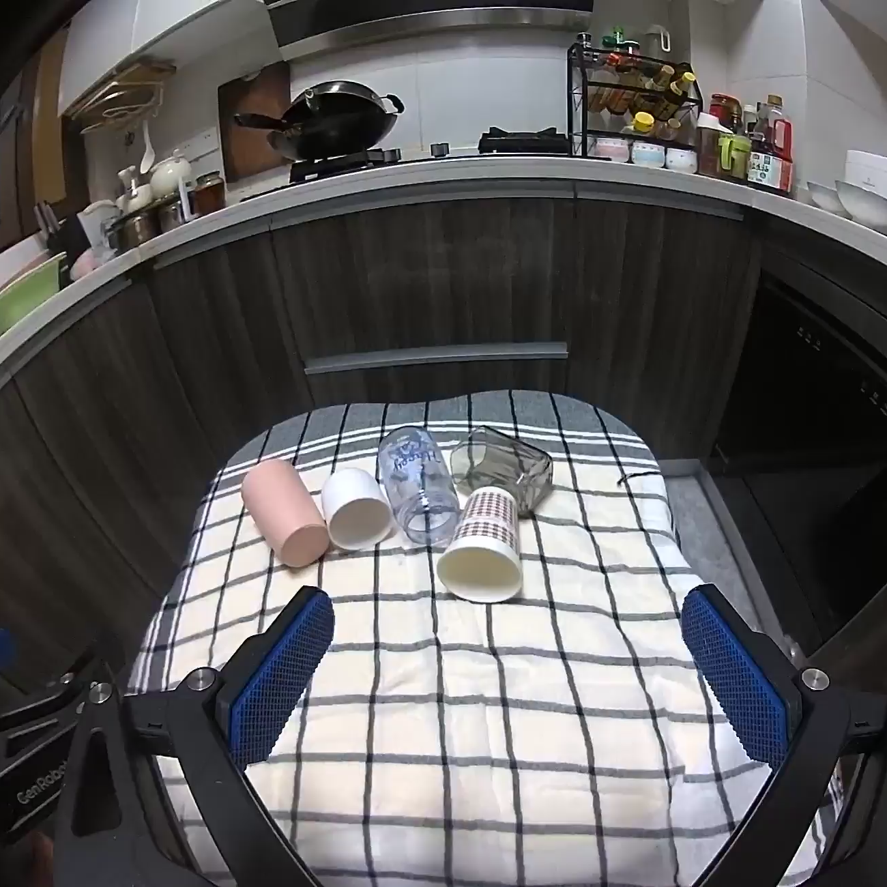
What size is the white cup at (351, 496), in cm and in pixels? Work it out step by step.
Actual size ≈ 8.3 cm
Opposite edges: (344, 468), (366, 547)
Size in pixels = √((366 - 344)² + (547 - 468)²) = 82 px
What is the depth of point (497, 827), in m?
0.213
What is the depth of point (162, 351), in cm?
73.8
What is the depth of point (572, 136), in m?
0.848
